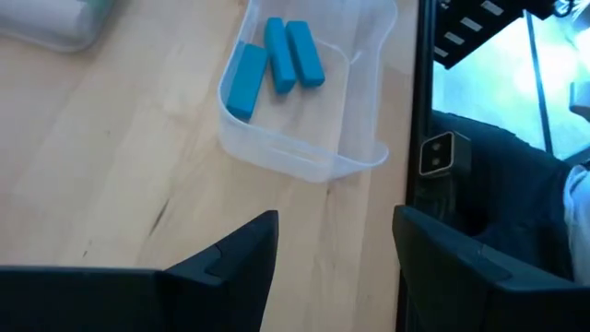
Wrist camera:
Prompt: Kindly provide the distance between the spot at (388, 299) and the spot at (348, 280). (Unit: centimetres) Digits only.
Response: 4.8

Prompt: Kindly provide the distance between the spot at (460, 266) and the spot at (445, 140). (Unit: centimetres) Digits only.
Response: 28.2

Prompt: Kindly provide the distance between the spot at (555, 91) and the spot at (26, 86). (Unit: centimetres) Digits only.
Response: 270.5

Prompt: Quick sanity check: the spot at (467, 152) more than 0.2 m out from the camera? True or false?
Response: true

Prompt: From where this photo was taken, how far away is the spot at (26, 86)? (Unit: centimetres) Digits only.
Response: 23.0

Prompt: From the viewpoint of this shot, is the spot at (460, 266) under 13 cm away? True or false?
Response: true

